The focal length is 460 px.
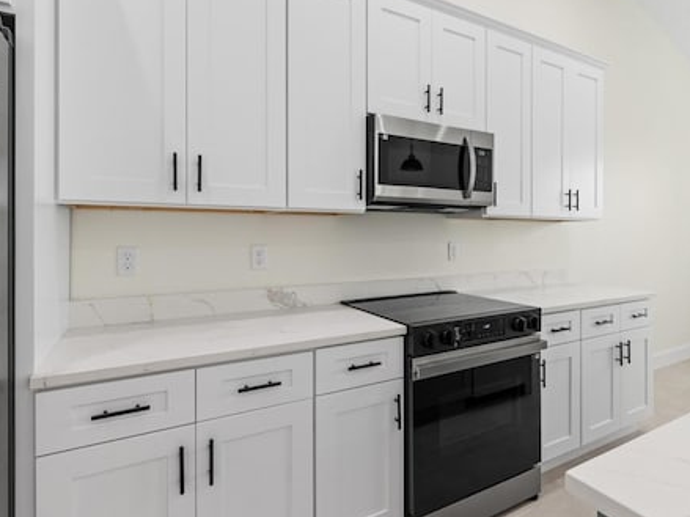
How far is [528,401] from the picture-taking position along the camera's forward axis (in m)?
2.23

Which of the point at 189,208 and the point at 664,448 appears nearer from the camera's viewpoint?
the point at 664,448

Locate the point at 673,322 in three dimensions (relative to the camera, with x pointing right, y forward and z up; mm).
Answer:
(3223, 4393, -627)

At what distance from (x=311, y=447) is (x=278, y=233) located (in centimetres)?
105

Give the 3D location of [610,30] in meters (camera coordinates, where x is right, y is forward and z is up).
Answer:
(2.26, 3.72, 1.94)

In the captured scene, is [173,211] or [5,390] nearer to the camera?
[5,390]

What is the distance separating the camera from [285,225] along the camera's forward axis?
2357 mm

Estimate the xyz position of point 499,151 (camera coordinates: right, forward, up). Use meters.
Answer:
(0.90, 2.62, 0.62)

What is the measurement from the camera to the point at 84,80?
1.62 metres

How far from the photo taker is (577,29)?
3.51 meters

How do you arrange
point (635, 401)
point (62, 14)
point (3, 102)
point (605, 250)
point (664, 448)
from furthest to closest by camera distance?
point (605, 250), point (635, 401), point (62, 14), point (3, 102), point (664, 448)

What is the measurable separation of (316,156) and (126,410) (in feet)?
3.97

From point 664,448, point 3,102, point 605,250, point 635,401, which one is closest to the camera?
point 664,448

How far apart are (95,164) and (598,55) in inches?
149

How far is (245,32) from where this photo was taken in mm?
1851

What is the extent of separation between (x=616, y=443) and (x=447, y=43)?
105 inches

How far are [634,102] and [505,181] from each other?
7.39ft

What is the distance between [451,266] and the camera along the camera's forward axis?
2.94 meters

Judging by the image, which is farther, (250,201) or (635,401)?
(635,401)

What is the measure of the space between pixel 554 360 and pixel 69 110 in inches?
95.8

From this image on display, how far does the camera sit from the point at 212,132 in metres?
1.82

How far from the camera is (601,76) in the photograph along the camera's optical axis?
308 centimetres

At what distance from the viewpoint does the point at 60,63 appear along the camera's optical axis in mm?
1586
